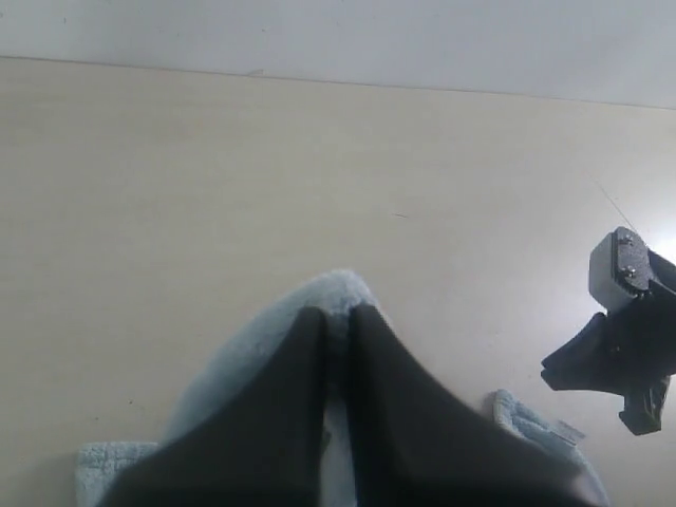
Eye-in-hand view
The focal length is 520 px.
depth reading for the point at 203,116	23.3 inches
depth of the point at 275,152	23.9 inches
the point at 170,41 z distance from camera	22.6 inches
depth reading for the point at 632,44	37.9 inches
